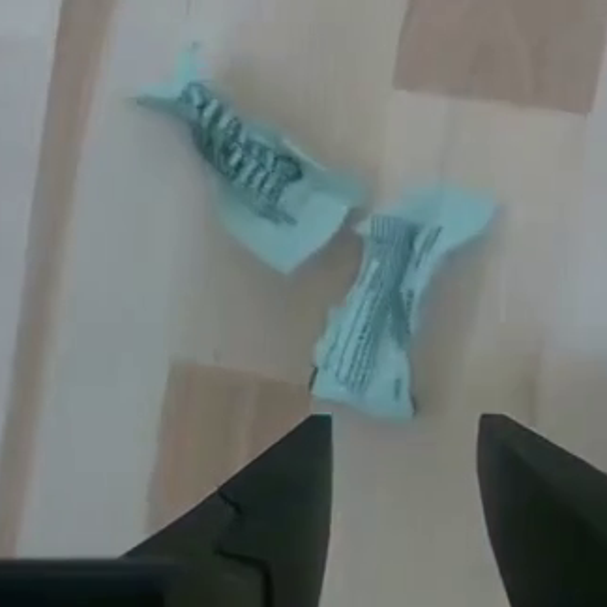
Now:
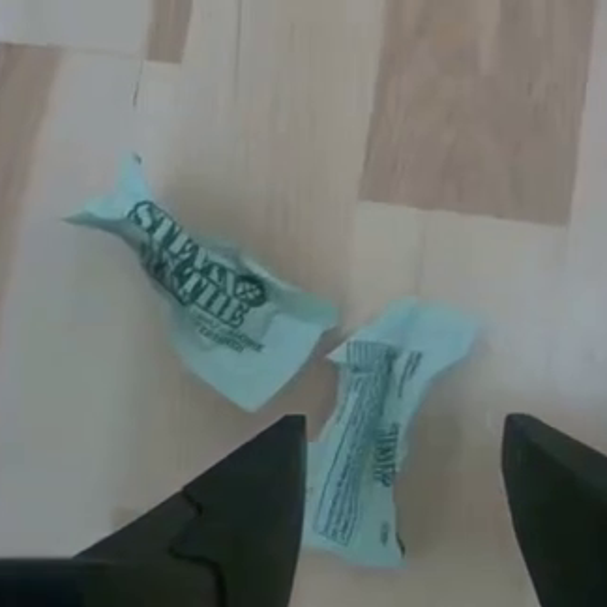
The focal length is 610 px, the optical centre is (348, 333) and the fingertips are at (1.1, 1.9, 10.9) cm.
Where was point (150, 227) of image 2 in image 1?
[200, 106]
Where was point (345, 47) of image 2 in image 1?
out of view
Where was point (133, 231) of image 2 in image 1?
[187, 110]
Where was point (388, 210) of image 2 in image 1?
[419, 98]
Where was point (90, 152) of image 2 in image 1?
[153, 40]
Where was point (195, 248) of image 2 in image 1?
[239, 126]
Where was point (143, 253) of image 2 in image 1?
[195, 132]
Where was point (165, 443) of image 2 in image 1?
[212, 302]
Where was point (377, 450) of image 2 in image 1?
[394, 313]
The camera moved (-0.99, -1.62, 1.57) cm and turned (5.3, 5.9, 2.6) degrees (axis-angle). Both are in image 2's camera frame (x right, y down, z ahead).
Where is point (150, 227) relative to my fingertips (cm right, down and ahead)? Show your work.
Match in image 1: (200, 106)
Lens distortion: small
With the camera's turn undone = (200, 106) rotated by (-5.3, -5.9, -2.6) degrees = (128, 171)
Parallax in y = 171 − 227 = -56 px
Pixels from centre = 171 − 333 = -162 px
Depth = (focal length × move down − pixels from centre × move ahead) / parallax = (610 × (-1.62) − (-162) × 1.57) / (-56) = (-988.2 − (-254.34)) / (-56) = -733.86 / (-56) = 13.1 cm
Right of the camera = (x − centre x) × depth / focal length = (150 − 348) × 13.1 / 610 = -4.3 cm
Down from the camera = (y − centre y) × depth / focal length = (227 − 333) × 13.1 / 610 = -2.3 cm
From the fingertips = (right, down, depth) − fingertips = (-4.3, -2.3, 13.1) − (1.1, 1.9, 10.9) = (-5.4, -4.2, 2.2) cm
Is that point where the fingertips would close? no
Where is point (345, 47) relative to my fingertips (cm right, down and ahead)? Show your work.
Match in image 1: out of view, so can't triangulate
Depth ≈ 13.8 cm
Right of the camera = (x − centre x) × depth / focal length = (345 − 348) × 13.8 / 610 = -0.1 cm
Down from the camera = (y − centre y) × depth / focal length = (47 − 333) × 13.8 / 610 = -6.5 cm
From the fingertips = (right, down, depth) − fingertips = (-0.1, -6.5, 13.8) − (1.1, 1.9, 10.9) = (-1.2, -8.4, 2.9) cm
Is that point where the fingertips would close? no
